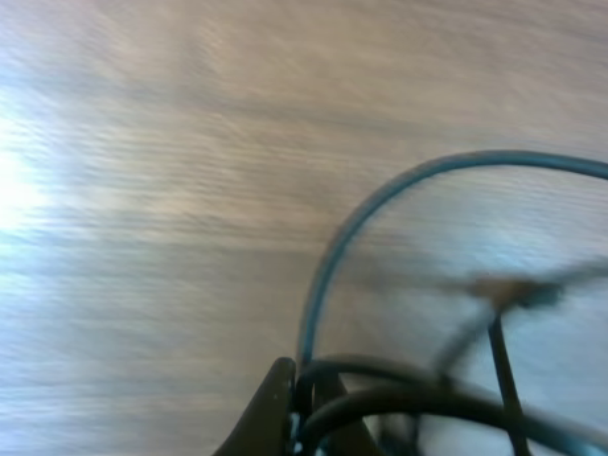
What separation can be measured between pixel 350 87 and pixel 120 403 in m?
0.15

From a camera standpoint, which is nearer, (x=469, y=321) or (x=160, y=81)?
(x=160, y=81)

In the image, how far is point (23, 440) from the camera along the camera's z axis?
0.15 metres

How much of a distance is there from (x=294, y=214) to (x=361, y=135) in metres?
0.04

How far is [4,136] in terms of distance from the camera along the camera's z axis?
0.15m

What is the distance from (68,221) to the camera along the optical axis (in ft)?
0.51

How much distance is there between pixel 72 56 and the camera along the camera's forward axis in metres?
0.16

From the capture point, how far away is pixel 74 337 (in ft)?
0.51

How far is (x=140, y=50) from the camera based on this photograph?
0.534 ft

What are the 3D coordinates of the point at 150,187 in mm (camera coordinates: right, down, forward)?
(-58, -15, 163)

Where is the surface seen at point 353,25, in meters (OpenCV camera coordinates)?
(0.021, -0.086, 0.183)

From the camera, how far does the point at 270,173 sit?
173 millimetres

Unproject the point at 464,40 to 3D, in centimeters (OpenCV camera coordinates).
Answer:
(7.3, -8.6, 19.5)

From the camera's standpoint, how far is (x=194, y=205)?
16.6 cm

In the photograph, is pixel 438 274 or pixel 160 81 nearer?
pixel 160 81

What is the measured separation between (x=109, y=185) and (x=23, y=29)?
63mm

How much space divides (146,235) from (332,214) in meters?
0.07

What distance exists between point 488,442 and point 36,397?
0.623 ft

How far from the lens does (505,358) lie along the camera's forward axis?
19.7 cm

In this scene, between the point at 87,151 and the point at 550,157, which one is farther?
the point at 550,157

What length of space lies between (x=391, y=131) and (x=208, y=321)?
110 mm
